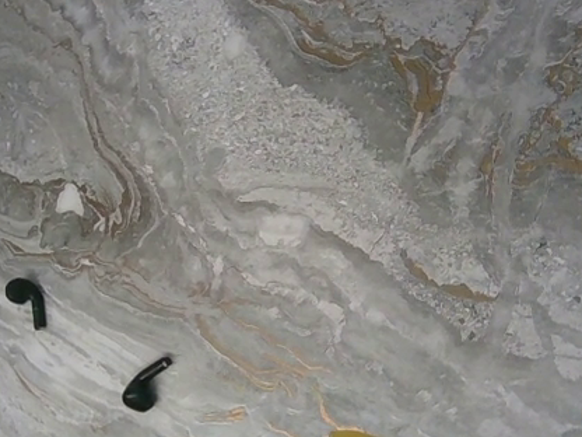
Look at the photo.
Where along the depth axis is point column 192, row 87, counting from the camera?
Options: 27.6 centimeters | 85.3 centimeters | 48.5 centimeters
27.6 centimeters

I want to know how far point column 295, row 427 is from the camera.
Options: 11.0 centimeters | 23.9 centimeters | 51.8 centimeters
23.9 centimeters

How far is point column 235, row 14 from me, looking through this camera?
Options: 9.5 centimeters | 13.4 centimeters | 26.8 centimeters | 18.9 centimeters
26.8 centimeters

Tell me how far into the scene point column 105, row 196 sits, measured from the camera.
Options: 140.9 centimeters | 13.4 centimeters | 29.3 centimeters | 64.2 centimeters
29.3 centimeters

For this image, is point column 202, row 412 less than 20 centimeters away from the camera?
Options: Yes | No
No

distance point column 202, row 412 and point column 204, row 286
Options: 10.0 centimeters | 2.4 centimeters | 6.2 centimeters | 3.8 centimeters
6.2 centimeters

